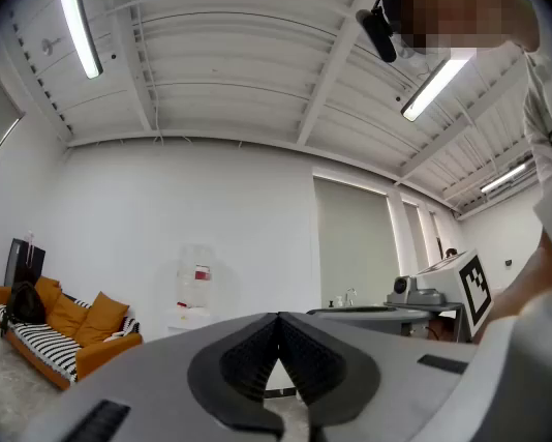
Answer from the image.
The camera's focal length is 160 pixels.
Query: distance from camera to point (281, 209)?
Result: About 168.4 centimeters from the camera.
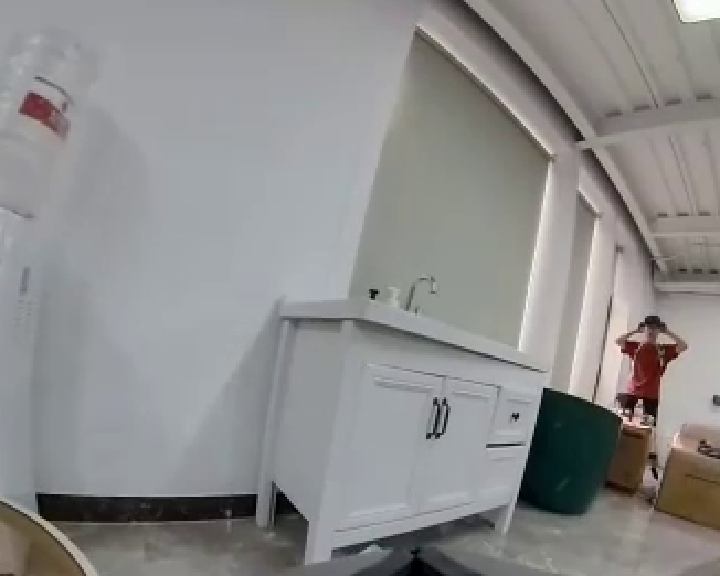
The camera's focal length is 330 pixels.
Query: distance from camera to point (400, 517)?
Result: About 80.4 centimeters from the camera.
